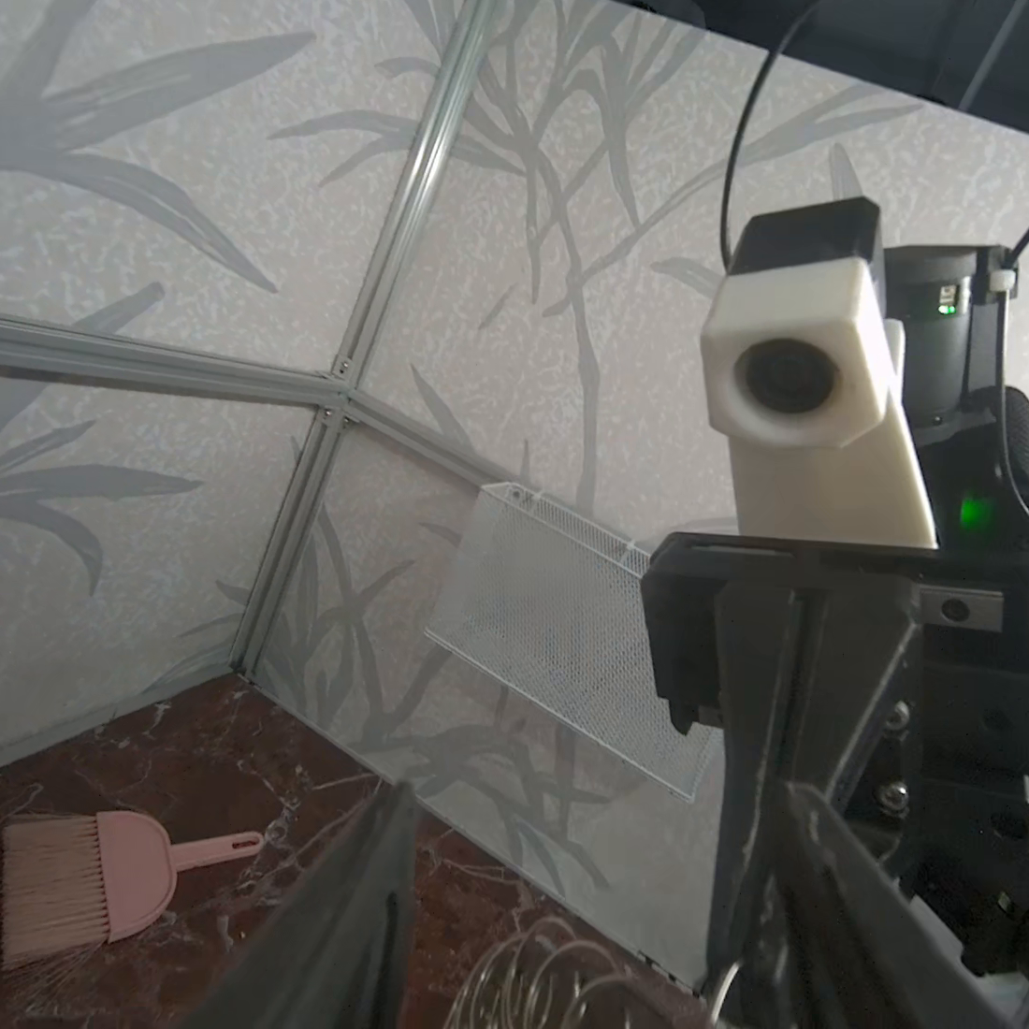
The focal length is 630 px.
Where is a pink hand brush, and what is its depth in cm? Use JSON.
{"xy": [93, 871], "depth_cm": 53.1}
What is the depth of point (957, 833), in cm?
15.9
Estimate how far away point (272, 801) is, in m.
0.687
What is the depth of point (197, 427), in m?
0.700
